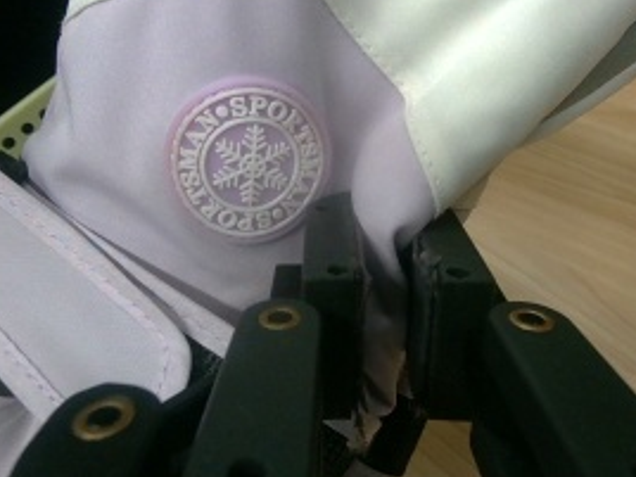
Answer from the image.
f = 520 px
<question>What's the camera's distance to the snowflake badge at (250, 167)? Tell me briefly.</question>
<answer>The depth of the snowflake badge at (250, 167) is 3.6 inches.</answer>
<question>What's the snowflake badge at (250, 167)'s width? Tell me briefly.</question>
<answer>In reality, the snowflake badge at (250, 167) is 1.1 inches wide.</answer>
